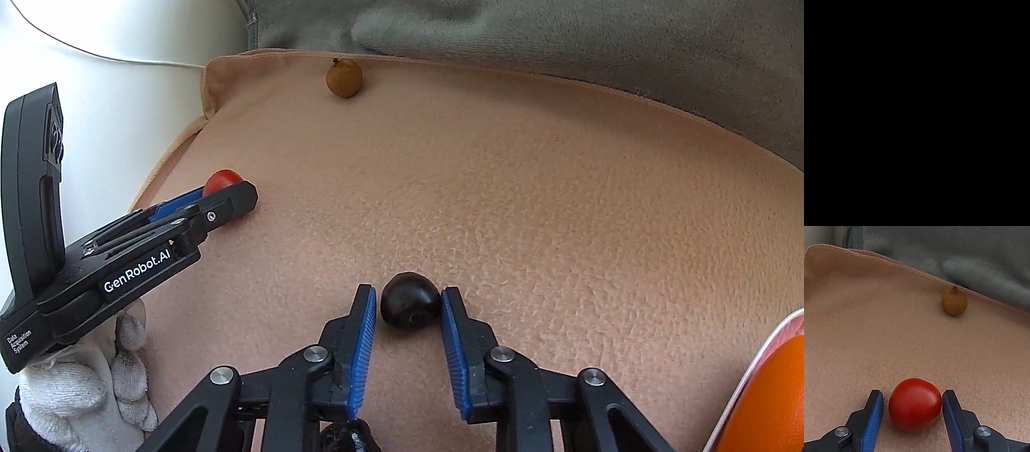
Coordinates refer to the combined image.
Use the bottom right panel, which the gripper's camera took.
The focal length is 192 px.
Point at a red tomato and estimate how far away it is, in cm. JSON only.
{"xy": [914, 405], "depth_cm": 10.3}
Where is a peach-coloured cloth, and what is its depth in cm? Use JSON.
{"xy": [822, 338], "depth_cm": 14.1}
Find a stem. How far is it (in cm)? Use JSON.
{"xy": [954, 288], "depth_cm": 18.1}
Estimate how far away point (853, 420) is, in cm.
8.9
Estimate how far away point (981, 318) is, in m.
0.199
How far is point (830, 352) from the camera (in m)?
0.135
